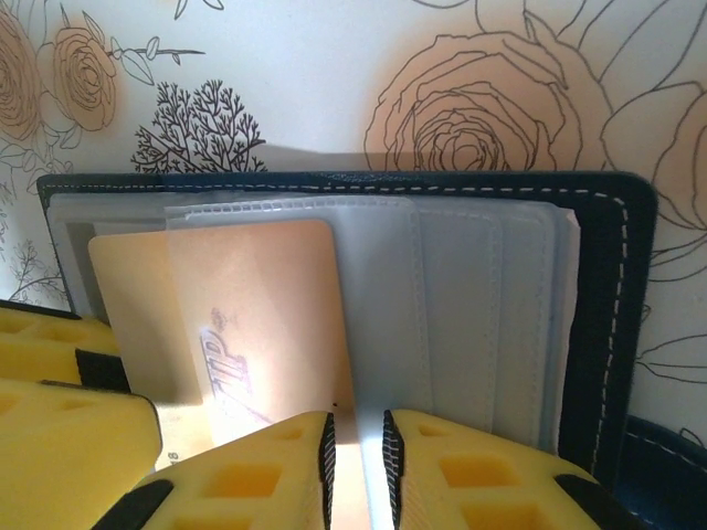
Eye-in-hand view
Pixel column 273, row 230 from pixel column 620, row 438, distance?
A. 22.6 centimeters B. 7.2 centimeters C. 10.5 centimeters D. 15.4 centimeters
B
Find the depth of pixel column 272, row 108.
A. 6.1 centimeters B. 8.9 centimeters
B
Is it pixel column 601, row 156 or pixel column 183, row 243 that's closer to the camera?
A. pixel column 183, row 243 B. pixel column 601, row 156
B
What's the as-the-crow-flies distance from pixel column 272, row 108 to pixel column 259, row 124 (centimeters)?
0.5 centimeters
